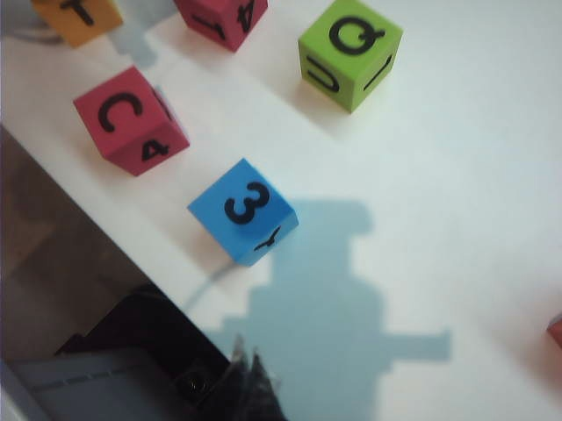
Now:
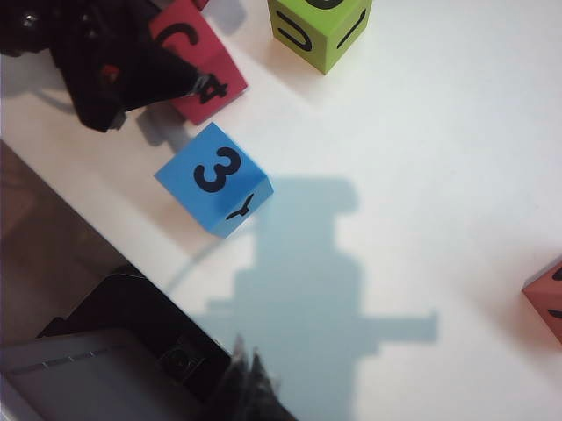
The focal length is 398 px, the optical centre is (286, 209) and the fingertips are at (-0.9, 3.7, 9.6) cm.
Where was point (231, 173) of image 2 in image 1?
[260, 206]
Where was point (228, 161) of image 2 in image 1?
[257, 195]
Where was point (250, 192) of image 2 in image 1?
[277, 225]
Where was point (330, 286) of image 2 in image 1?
[347, 309]
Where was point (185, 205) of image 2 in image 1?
[215, 236]
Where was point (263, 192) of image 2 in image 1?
[290, 225]
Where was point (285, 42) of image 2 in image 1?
[314, 83]
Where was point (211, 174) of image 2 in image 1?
[240, 207]
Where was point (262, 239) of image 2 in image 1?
[281, 262]
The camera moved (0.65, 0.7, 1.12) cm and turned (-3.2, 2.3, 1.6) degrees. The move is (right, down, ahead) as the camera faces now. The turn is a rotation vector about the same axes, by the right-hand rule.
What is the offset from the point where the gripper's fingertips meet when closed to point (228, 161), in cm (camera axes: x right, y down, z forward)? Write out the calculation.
Same point in image 1: (257, 195)
Lens distortion: small
Without the rotation = (257, 195) rotated by (3.2, -2.3, -1.6) degrees = (240, 174)
Parallax in y = 174 − 161 = 13 px
Pixels from centre = 174 − 209 = -35 px
Depth = (focal length × move down − pixels from centre × move ahead) ÷ parallax = (398 × 0.7 − (-35) × 1.12) ÷ 13 = (278.6 − (-39.2)) ÷ 13 = 317.8 ÷ 13 = 24.4 cm
Right of the camera = (x − centre x) × depth ÷ focal length = (228 − 286) × 24.4 ÷ 398 = -3.6 cm
Down from the camera = (y − centre y) × depth ÷ focal length = (161 − 209) × 24.4 ÷ 398 = -2.9 cm
From the fingertips = (right, down, depth) − fingertips = (-3.6, -2.9, 24.4) − (-0.9, 3.7, 9.6) = (-2.7, -6.6, 14.8) cm
Between the fingers? no
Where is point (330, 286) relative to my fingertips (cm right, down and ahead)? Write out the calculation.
Same point in image 1: (347, 309)
Lens distortion: small
Without the rotation = (347, 309) rotated by (3.2, -2.3, -1.6) degrees = (333, 284)
Parallax in x = 333 − 330 = 3 px, too small to triangulate
Depth ≈ 28.2 cm
Right of the camera = (x − centre x) × depth ÷ focal length = (330 − 286) × 28.2 ÷ 398 = 3.1 cm
Down from the camera = (y − centre y) × depth ÷ focal length = (286 − 209) × 28.2 ÷ 398 = 5.5 cm
From the fingertips = (right, down, depth) − fingertips = (3.1, 5.5, 28.2) − (-0.9, 3.7, 9.6) = (4.0, 1.8, 18.6) cm
Between the fingers? no
